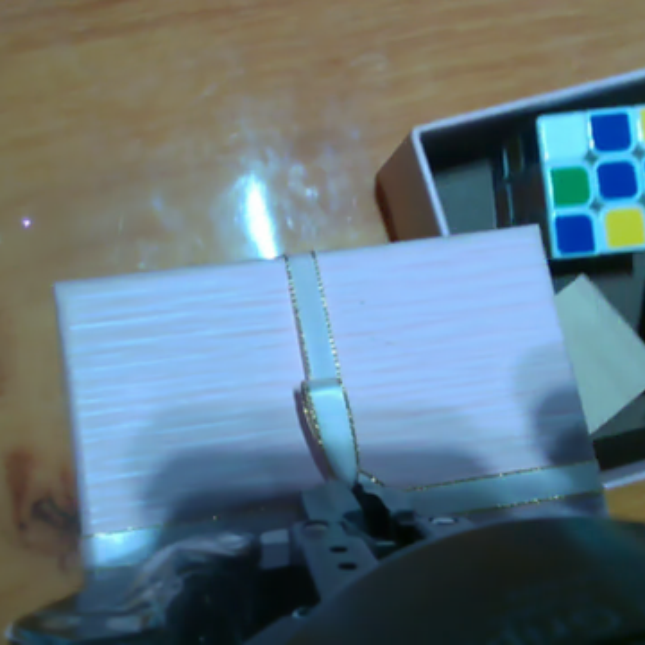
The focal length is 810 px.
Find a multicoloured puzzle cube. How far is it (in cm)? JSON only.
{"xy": [595, 172], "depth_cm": 30.9}
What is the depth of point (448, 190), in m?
0.366
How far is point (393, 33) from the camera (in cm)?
37.0
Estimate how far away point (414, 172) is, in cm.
30.7
